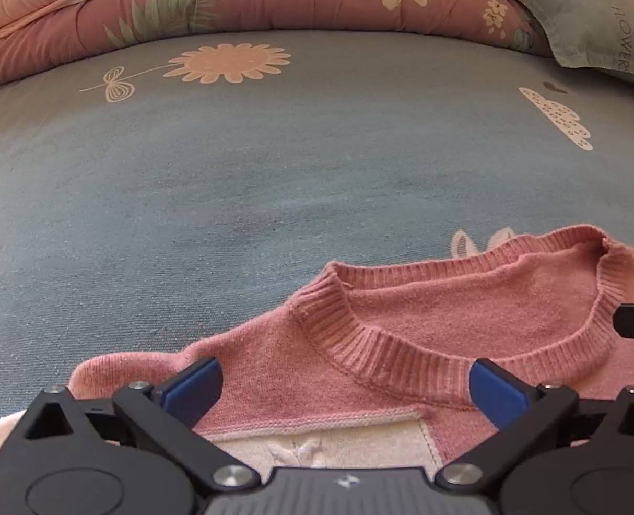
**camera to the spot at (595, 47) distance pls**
43.2 cm

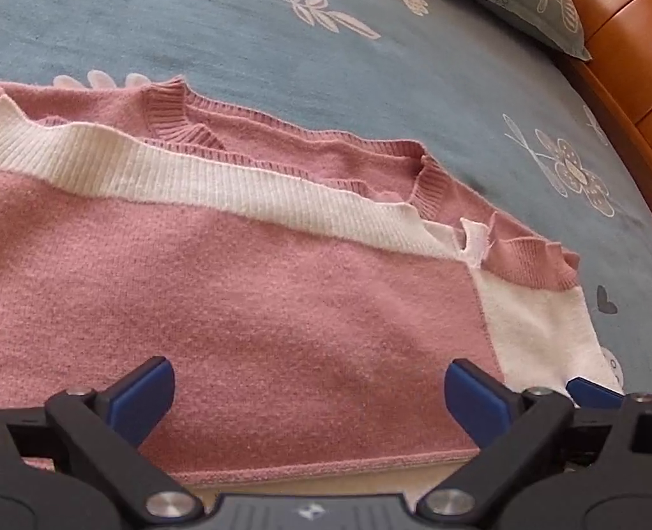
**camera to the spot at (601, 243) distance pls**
49.9 cm

